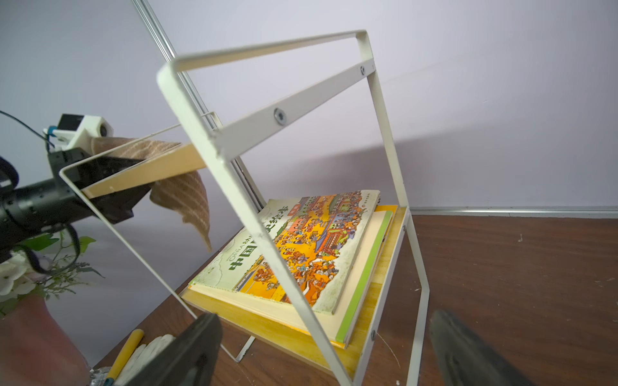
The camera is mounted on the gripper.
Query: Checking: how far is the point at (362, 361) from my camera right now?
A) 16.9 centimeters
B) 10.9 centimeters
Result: A
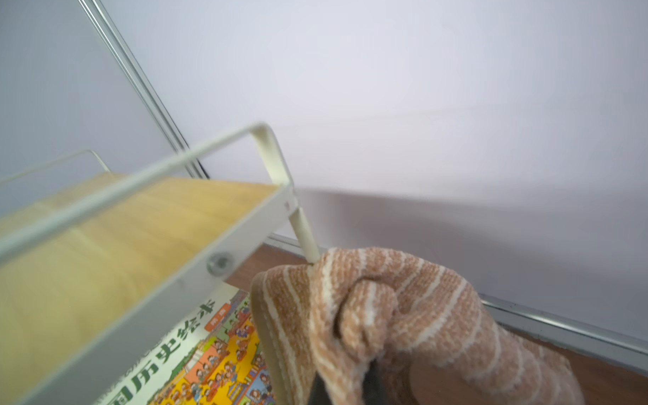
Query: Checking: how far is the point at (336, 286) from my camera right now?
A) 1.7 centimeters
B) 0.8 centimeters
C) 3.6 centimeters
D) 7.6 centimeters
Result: D
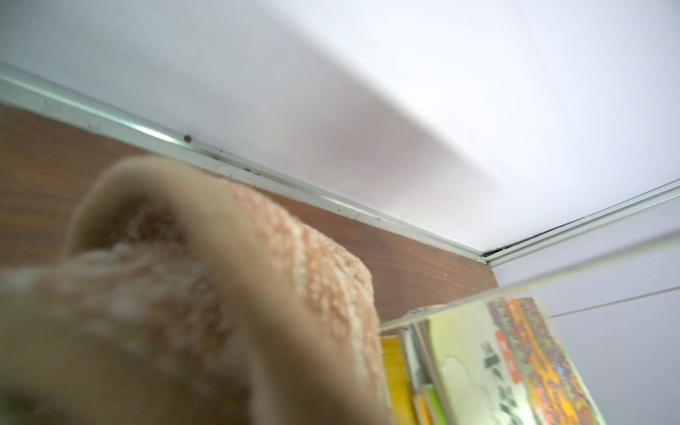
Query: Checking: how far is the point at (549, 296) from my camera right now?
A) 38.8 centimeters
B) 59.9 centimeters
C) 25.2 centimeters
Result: B
